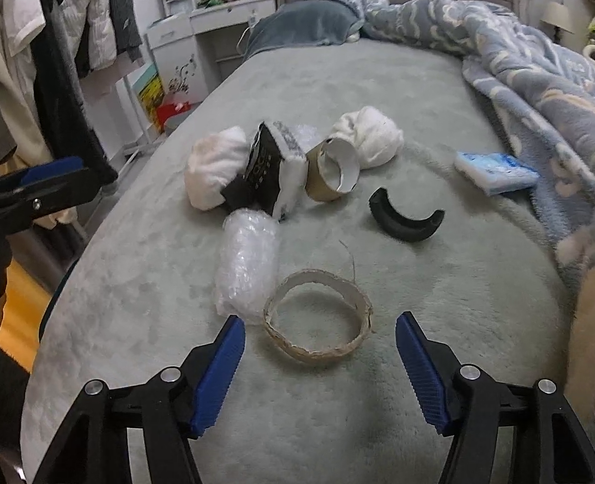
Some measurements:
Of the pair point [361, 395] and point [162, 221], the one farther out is point [162, 221].
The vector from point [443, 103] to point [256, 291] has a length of 0.392 m.
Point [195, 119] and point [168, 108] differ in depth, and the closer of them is point [195, 119].
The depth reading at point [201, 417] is 0.066 m.
